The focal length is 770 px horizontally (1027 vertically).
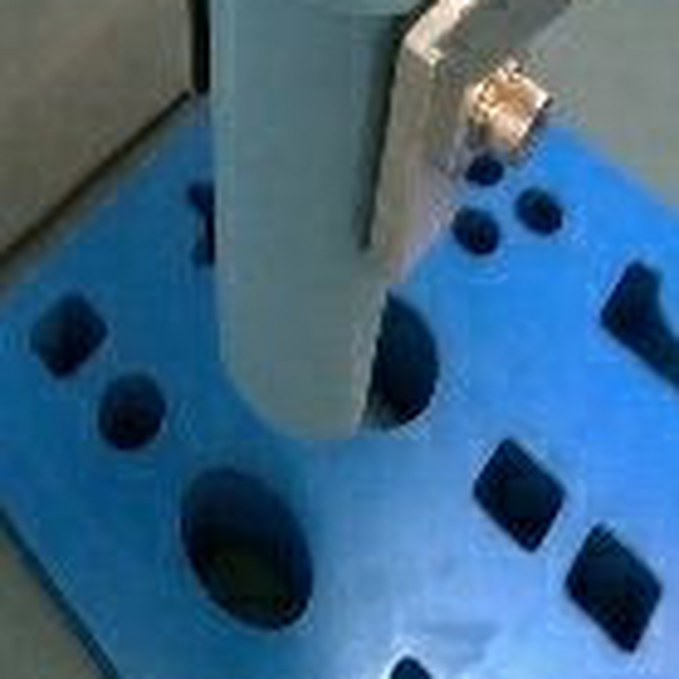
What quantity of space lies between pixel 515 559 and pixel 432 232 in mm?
125

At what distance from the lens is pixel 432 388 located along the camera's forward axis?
0.907ft

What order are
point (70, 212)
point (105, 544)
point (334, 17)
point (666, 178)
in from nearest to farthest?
1. point (334, 17)
2. point (105, 544)
3. point (70, 212)
4. point (666, 178)

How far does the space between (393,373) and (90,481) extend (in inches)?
4.79

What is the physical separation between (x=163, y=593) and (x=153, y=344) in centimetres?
6.6

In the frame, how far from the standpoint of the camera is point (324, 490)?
242 mm

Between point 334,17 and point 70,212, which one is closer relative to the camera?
point 334,17

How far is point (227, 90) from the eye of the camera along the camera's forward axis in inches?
5.20

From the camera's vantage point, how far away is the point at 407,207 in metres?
0.126

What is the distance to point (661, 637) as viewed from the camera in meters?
0.233

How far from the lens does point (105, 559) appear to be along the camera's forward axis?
0.225 m

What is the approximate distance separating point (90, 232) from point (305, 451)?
4.09 inches

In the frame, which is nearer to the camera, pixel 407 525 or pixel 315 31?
pixel 315 31

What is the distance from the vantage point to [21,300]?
0.858 feet

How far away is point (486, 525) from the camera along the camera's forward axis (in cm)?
24.2

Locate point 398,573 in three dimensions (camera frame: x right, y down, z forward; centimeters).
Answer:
(1.7, 5.2, 23.3)

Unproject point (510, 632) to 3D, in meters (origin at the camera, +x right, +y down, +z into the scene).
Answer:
(0.048, 0.063, 0.229)

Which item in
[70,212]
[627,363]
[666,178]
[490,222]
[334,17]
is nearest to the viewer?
[334,17]

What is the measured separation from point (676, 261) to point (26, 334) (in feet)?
0.775

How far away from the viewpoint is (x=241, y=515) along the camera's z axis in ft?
0.857

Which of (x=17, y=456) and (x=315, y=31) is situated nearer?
(x=315, y=31)

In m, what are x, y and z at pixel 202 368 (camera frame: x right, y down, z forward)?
(-0.046, 0.007, 0.256)

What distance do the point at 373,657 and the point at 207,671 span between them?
4.7 centimetres
